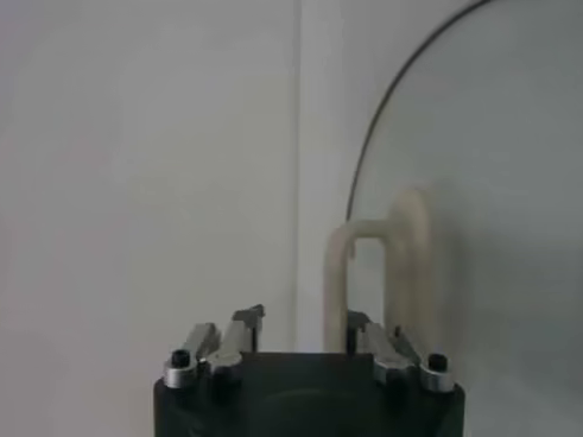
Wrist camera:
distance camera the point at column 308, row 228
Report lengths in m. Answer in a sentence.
The range from the camera to the point at column 308, row 228 is 0.464 m.
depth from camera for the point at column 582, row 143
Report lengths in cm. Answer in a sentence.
The camera sees the point at column 582, row 143 at a depth of 14.1 cm.
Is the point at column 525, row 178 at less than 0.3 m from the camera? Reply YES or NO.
YES
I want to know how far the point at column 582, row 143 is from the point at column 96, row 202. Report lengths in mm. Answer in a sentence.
In the real scene, the point at column 582, row 143 and the point at column 96, row 202 are separated by 480 mm, point to point.
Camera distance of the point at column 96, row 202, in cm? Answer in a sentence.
Looking through the camera, the point at column 96, row 202 is about 47.5 cm away.
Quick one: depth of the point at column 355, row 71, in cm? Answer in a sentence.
In this image, the depth of the point at column 355, row 71 is roughly 32.4 cm.
